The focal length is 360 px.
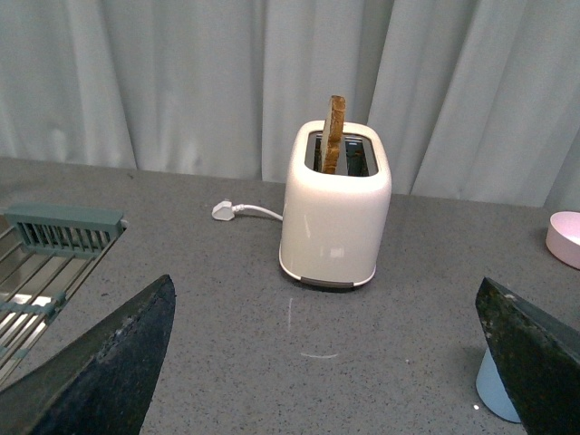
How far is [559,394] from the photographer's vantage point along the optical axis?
7.3 cm

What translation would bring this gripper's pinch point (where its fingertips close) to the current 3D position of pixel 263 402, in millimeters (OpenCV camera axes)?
(-37, 162, 259)

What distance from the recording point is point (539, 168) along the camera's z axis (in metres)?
0.674

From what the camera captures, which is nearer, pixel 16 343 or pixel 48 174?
pixel 16 343

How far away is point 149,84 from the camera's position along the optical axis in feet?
2.253

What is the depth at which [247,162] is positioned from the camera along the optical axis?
747mm

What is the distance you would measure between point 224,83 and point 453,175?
0.465 meters

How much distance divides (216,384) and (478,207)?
59.3cm

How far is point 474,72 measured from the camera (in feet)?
1.918

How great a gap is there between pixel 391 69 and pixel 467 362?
46.2cm

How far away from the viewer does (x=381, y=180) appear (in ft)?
1.383

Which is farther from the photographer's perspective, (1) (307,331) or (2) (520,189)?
(2) (520,189)

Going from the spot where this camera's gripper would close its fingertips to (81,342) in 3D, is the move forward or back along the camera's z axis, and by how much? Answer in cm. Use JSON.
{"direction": "back", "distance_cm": 3.1}

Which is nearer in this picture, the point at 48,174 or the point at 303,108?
the point at 303,108

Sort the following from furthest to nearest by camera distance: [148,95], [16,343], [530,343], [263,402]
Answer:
1. [148,95]
2. [16,343]
3. [263,402]
4. [530,343]

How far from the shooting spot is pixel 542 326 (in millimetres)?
77

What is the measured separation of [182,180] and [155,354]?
0.686 metres

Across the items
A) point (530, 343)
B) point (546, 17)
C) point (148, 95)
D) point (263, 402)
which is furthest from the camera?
point (148, 95)

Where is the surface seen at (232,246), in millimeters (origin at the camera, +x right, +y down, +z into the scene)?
(-89, 38, 564)

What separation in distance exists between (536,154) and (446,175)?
6.30 inches

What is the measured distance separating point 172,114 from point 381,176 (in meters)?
0.473

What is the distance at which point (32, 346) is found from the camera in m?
0.405

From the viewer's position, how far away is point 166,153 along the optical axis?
0.760 meters

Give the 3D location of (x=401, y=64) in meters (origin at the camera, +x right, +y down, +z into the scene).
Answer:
(0.186, -0.263, 0.600)

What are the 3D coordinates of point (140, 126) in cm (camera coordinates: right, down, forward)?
(-30.5, -19.6, 73.5)

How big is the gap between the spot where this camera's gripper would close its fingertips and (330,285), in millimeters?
386

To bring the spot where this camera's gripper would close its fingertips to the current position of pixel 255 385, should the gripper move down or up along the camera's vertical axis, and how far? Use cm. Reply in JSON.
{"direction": "down", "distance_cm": 15.2}
